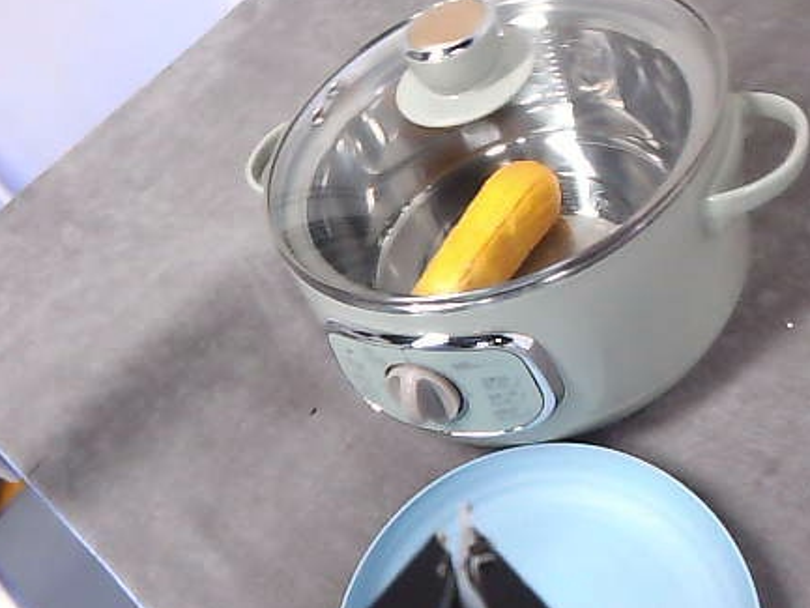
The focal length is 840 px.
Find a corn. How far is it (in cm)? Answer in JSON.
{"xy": [511, 210], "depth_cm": 46.2}
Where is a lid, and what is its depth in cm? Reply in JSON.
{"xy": [590, 75], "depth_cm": 48.5}
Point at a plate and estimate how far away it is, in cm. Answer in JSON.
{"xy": [612, 541], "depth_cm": 41.7}
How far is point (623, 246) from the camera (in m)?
0.355
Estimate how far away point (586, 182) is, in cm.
51.7
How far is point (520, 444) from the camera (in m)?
0.439
